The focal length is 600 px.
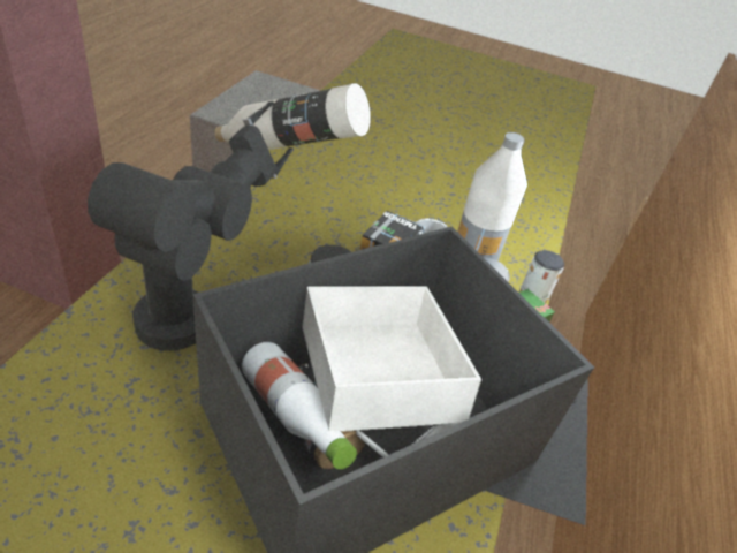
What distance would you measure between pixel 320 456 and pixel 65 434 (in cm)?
34.9

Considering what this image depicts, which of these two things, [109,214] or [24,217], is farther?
[24,217]

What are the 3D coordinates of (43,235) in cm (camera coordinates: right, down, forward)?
(-106.7, -13.4, 196.5)

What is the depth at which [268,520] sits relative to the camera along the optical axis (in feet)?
2.23

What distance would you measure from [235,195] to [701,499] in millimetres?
903

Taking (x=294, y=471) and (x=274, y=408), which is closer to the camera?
(x=274, y=408)

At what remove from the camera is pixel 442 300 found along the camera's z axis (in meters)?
0.97

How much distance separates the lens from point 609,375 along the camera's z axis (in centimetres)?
184.2

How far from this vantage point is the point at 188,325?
936mm

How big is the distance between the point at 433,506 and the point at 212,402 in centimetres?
31.7

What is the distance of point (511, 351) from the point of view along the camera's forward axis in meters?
0.85

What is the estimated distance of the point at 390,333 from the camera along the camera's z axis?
856mm

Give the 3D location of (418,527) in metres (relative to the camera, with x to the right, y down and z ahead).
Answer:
(0.065, 0.327, 0.784)

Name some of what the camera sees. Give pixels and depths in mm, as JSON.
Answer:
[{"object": "can", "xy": [542, 274], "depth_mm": 1029}, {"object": "bottle", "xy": [494, 198], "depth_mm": 995}]

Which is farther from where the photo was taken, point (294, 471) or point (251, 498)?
point (294, 471)

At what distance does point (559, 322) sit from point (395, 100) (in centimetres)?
128.6

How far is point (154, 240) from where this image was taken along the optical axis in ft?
2.44

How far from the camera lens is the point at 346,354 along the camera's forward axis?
80.0cm
